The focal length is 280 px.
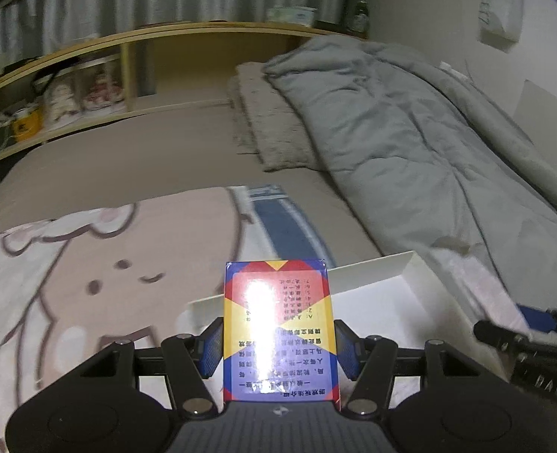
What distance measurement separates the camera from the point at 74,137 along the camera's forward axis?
685 mm

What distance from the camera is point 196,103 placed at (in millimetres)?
854

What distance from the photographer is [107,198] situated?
48.1 centimetres

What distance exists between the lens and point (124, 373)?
0.219 feet

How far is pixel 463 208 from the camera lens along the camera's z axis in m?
0.37

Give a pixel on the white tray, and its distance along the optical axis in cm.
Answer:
(371, 272), 35.8 cm

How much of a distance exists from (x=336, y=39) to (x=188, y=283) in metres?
0.69

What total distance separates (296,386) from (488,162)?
0.56 metres

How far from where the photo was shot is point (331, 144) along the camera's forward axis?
52.3cm

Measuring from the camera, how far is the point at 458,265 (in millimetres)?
187

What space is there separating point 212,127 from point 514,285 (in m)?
0.78

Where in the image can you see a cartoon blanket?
(75, 270)

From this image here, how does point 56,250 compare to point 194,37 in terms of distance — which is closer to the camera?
point 56,250

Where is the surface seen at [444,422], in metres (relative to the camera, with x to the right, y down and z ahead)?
(0.038, 0.042, 0.043)

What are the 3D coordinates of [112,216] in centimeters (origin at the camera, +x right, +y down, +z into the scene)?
(-27.6, -2.5, 41.0)

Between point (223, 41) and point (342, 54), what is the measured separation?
0.63 m

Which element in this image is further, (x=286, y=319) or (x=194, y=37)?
(x=194, y=37)

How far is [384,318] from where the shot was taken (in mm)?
332

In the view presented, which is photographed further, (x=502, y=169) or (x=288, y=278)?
(x=502, y=169)
